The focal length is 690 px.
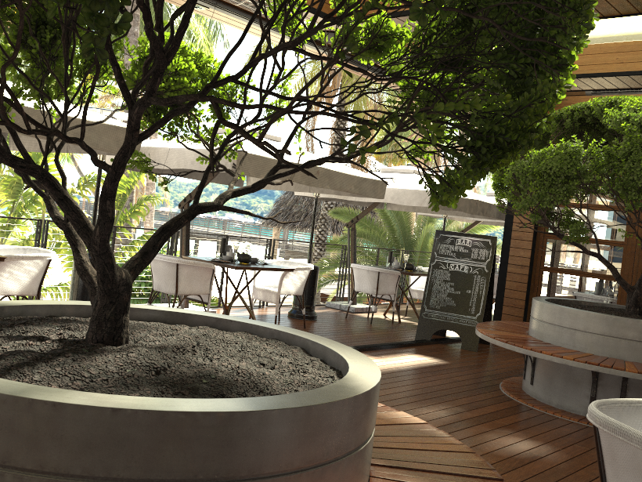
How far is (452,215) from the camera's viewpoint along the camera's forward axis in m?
12.4

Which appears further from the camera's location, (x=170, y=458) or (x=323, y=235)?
(x=323, y=235)

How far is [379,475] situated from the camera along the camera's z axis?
7.47 feet

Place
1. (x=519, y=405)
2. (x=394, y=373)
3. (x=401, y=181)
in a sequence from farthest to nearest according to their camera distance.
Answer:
(x=401, y=181), (x=394, y=373), (x=519, y=405)

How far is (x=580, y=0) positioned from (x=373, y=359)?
18.6ft

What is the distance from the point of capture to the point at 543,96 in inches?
73.4

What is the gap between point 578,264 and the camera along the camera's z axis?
9431 mm

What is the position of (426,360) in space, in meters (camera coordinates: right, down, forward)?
(1.10, 1.25, 7.37)

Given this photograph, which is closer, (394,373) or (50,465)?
(50,465)

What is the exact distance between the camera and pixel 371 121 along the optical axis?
1.35m

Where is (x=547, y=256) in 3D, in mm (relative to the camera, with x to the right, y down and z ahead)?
(3112, 212, 9699)

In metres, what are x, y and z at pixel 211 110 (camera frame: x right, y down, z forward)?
(-0.55, -0.66, 3.48)

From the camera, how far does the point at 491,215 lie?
1002cm

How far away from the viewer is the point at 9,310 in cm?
268

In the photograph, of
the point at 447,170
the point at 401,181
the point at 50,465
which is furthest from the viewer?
the point at 401,181

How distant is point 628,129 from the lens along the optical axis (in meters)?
5.14

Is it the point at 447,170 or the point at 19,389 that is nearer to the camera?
the point at 19,389

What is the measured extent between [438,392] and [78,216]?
435cm

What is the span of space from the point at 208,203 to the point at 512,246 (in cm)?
796

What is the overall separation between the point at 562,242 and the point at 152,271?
5.59 metres

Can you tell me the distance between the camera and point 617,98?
224 inches

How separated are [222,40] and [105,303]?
996 inches

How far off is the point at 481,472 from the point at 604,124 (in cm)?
417
